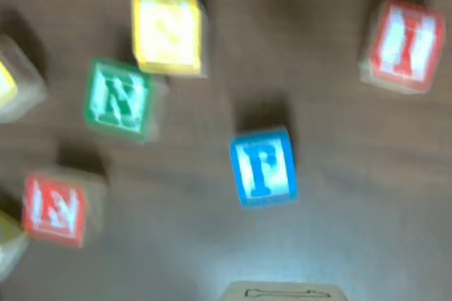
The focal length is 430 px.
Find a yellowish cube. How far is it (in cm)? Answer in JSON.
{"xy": [170, 20], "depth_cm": 19.8}
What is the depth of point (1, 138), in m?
0.24
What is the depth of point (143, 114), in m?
0.21
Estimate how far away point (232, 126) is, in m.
0.24
